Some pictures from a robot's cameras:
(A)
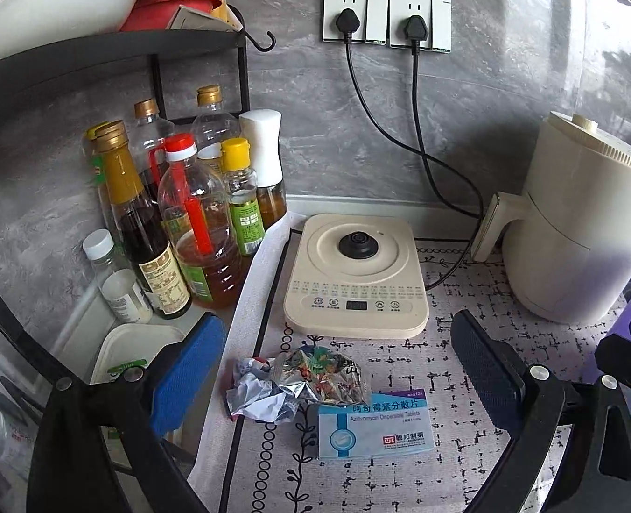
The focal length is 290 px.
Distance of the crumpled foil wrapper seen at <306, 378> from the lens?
~24 centimetres.
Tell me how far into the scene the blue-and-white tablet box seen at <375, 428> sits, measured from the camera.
~22 centimetres.
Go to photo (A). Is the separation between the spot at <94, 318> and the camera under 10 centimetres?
No.
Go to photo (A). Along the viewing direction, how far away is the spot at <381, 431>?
~22 centimetres.
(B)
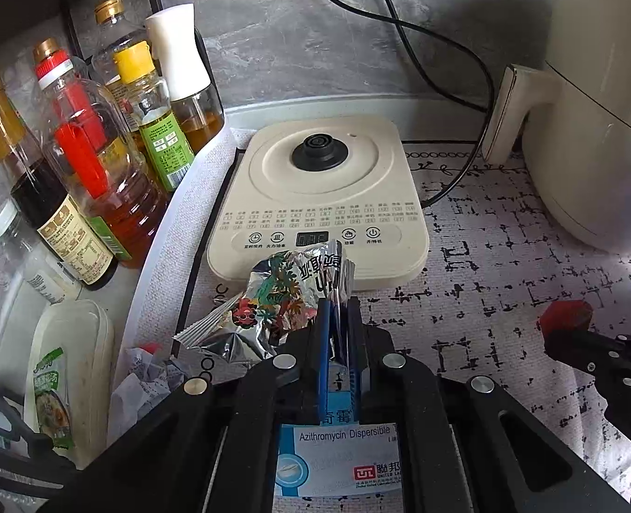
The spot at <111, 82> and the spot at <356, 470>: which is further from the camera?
The spot at <111, 82>.
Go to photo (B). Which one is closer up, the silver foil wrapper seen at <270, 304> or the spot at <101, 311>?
The silver foil wrapper seen at <270, 304>.
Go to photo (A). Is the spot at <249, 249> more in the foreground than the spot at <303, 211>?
Yes.
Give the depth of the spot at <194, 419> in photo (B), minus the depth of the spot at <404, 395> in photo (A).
-18 centimetres.
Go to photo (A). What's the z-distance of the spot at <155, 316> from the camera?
~35 centimetres.
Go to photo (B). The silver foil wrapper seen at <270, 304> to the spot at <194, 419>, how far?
~9 centimetres.
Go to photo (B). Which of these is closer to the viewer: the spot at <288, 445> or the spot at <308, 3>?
The spot at <288, 445>.
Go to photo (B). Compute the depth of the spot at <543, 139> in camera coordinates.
~20 centimetres.
